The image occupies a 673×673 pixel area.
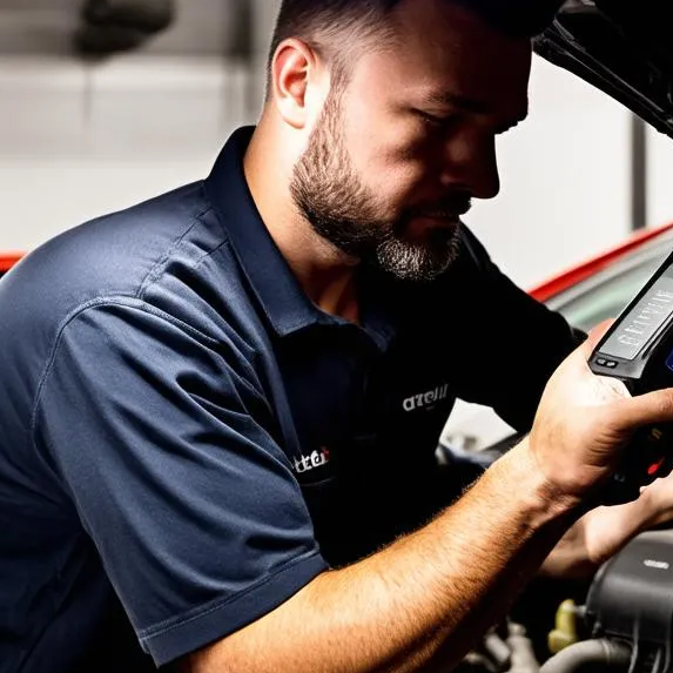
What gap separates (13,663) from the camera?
153cm

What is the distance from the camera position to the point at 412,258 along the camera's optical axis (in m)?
1.55

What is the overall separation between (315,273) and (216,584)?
430 millimetres

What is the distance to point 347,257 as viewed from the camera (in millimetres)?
1569

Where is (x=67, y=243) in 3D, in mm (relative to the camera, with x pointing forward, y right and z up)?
(1445, -260, 90)

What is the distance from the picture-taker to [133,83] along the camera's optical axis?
8047 millimetres

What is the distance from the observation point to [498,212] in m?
7.06

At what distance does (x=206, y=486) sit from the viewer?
1296 millimetres

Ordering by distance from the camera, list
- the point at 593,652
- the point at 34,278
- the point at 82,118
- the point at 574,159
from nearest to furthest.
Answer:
the point at 34,278, the point at 593,652, the point at 574,159, the point at 82,118

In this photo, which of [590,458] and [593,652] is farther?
[593,652]

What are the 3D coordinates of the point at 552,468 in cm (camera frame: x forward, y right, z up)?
(121, 17, -11)

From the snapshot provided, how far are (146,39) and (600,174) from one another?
2800 millimetres

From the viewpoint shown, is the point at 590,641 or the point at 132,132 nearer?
the point at 590,641

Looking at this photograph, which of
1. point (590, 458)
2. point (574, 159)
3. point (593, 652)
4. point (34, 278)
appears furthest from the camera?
point (574, 159)

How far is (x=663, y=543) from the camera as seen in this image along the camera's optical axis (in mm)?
1745

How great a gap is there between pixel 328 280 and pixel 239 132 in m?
0.20

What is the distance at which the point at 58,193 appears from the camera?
25.9 ft

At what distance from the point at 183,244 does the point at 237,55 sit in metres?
6.95

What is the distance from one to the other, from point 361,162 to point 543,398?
370 millimetres

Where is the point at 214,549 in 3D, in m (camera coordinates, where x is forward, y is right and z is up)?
(1.28, -0.10, -0.18)

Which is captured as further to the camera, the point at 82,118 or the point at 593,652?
the point at 82,118

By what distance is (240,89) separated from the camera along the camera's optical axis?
830cm

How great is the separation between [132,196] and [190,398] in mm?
6902
